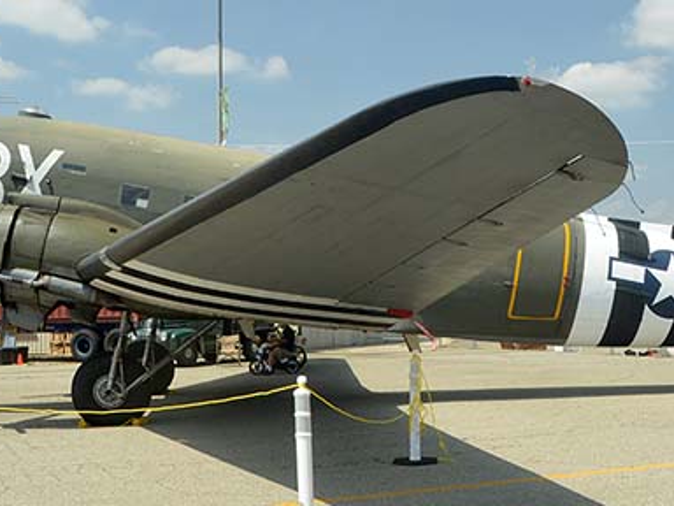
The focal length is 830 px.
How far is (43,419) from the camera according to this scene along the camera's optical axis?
390 inches

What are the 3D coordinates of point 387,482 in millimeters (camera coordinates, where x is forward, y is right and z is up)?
(6235, 377, -1719)

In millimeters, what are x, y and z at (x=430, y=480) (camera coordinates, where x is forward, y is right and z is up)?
(6266, 712, -1720)

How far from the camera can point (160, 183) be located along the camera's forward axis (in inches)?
393

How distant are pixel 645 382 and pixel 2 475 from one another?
36.7 feet

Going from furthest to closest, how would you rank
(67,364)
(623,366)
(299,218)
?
1. (67,364)
2. (623,366)
3. (299,218)

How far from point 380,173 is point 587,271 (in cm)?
677

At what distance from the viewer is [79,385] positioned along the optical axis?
9.10 m

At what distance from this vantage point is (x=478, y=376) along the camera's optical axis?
55.1ft

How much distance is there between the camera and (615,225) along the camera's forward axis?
1168 centimetres

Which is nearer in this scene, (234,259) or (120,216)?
(234,259)

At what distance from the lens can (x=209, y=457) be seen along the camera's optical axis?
23.9 feet

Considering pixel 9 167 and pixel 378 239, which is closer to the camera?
pixel 378 239

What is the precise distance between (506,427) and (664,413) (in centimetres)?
233

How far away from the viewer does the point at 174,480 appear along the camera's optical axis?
637 cm

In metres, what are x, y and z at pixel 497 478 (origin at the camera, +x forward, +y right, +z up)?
(6.28, 1.22, -1.72)

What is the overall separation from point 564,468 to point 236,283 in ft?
10.7

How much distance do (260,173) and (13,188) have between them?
5.78 metres

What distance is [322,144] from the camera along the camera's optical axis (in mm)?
4720

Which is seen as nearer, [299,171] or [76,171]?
[299,171]

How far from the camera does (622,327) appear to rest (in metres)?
11.4

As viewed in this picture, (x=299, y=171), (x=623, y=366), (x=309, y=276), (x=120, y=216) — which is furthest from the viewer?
(x=623, y=366)

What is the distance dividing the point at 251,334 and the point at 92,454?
11.3 feet
